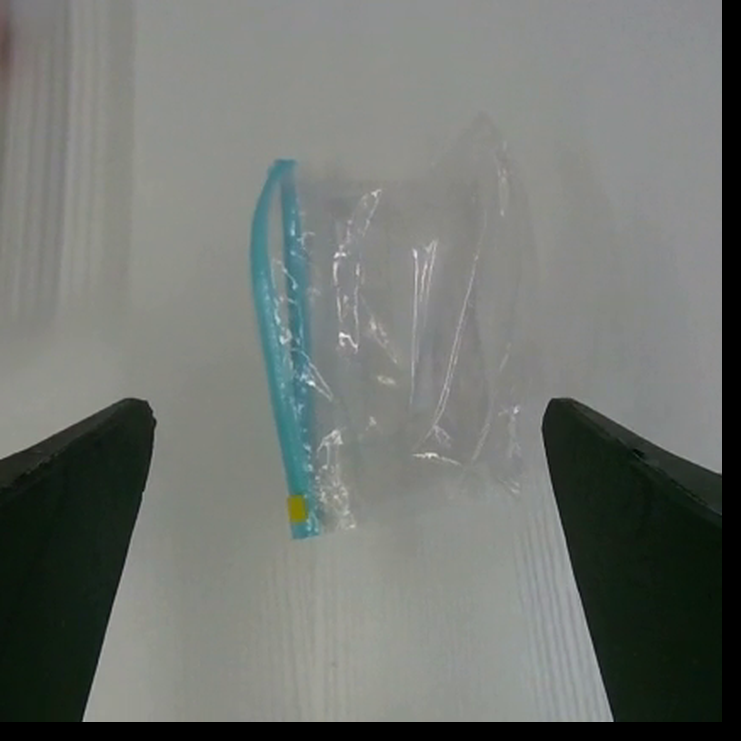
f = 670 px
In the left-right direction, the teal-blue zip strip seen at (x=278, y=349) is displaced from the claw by 1.7 inches left.
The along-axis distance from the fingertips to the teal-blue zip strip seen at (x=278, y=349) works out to 6.0 inches.
